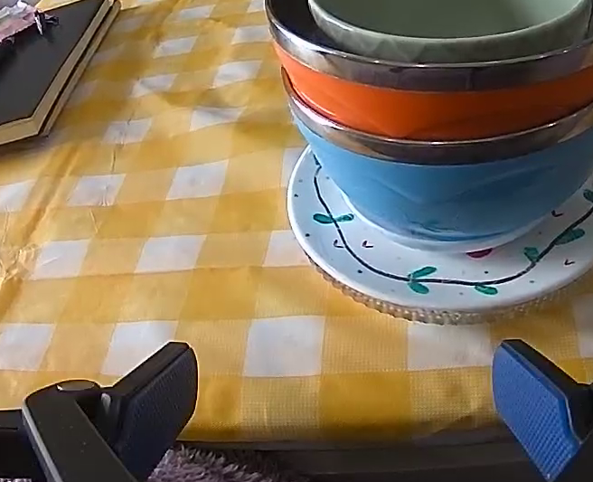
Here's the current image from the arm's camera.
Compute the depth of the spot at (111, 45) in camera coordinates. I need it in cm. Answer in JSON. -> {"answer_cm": 50.1}
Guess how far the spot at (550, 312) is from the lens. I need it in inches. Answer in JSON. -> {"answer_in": 9.2}
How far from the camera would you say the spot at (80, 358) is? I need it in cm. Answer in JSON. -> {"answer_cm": 27.1}
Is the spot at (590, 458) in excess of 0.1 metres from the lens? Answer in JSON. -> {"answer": false}
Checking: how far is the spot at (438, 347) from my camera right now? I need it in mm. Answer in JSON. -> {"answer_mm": 237}
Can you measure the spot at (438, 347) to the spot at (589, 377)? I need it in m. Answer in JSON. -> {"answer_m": 0.055}
